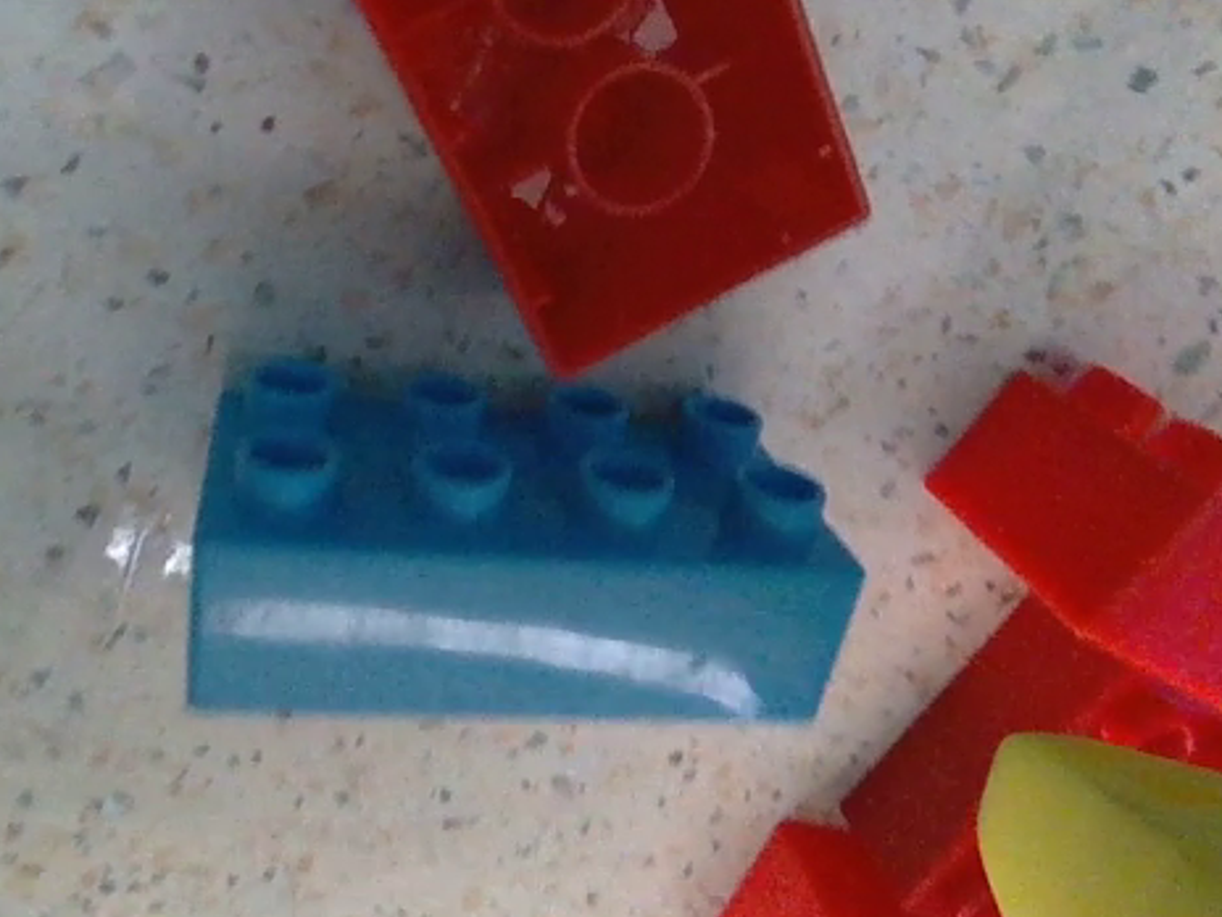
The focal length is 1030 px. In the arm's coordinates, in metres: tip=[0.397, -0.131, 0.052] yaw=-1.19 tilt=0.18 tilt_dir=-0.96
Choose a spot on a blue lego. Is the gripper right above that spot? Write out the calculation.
Blue lego: pixel (514, 581)
Where the gripper would land: (462, 732)
Gap right in the image ~ 0.005 m
Gap up in the image ~ 0.017 m
Image right, in the arm's axes = (cos(yaw), sin(yaw)) = (cos(-1.19), sin(-1.19)) = (0.372, -0.928)
Image up, in the arm's axes = (-sin(yaw), cos(yaw)) = (0.928, 0.372)
Move = gap right * image right + gap up * image up = 0.005 * (0.372, -0.928) + 0.017 * (0.928, 0.372) = (0.018, 0.002) m
New position = tip + move = (0.397, -0.131) + (0.018, 0.002) = (0.415, -0.129) m
Length of the move = sqrt(0.018**2 + 0.002**2) = 0.018 m
Lined up (within 0.02 m)? 0.018 < 0.02, so yes
